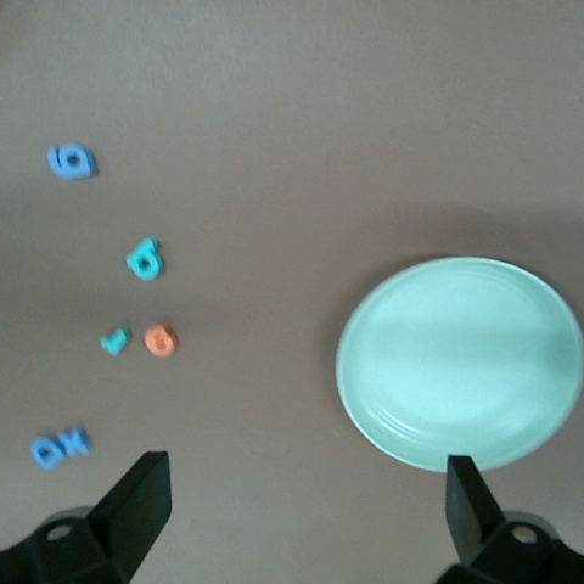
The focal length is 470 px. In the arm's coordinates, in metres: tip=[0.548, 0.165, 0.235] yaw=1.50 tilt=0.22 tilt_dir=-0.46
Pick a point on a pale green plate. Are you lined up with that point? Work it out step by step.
Pale green plate: at (460, 361)
Spot straight below the gripper: (352, 274)
Offset right in the picture: about 0.093 m
Offset up in the picture: about -0.077 m
Picture right, in the arm's axes = (cos(yaw), sin(yaw)) = (cos(1.50), sin(1.50)) = (0.071, 0.997)
Picture up, in the arm's axes = (-sin(yaw), cos(yaw)) = (-0.997, 0.071)
Move = offset right * picture right + offset up * picture up = 0.093 * (0.071, 0.997) + (-0.077) * (-0.997, 0.071) = (0.083, 0.087) m
New position = tip + move = (0.548, 0.165) + (0.083, 0.087) = (0.631, 0.252) m
Length of the move = sqrt(0.083^2 + 0.087^2) = 0.120 m
Lined up (within 0.02 m)? 0.120 >= 0.02, so no
